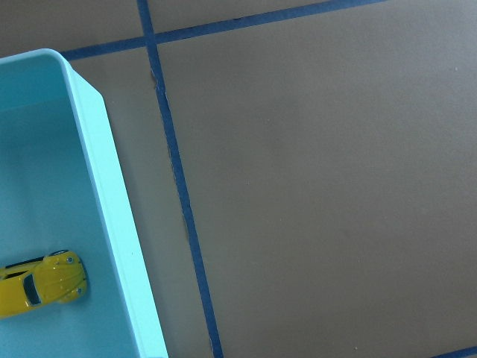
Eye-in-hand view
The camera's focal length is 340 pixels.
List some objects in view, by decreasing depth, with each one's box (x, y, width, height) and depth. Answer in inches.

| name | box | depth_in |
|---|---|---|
| light blue plastic bin | [0, 49, 167, 309] | 13.7 |
| yellow toy car | [0, 250, 87, 69] | 13.0 |

